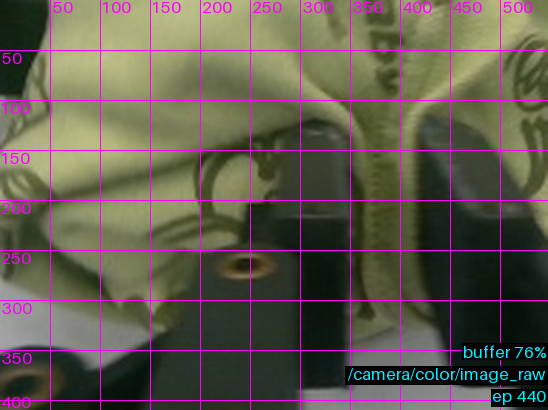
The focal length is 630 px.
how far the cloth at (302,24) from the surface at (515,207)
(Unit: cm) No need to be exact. Around 4 centimeters, point to point.
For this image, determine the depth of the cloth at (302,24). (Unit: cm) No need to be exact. Looks like 9 centimeters.
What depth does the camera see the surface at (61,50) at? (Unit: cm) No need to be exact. Roughly 10 centimeters.
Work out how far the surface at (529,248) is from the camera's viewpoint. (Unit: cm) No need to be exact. About 7 centimeters.
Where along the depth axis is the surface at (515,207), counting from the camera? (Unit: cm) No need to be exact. Approximately 7 centimeters.
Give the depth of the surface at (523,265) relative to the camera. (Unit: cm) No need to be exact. 7 centimeters.
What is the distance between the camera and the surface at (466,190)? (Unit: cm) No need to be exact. I'd estimate 8 centimeters.
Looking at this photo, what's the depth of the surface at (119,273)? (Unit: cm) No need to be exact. It's roughly 11 centimeters from the lens.
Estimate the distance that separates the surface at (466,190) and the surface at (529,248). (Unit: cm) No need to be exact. I'd say 1 centimeter.
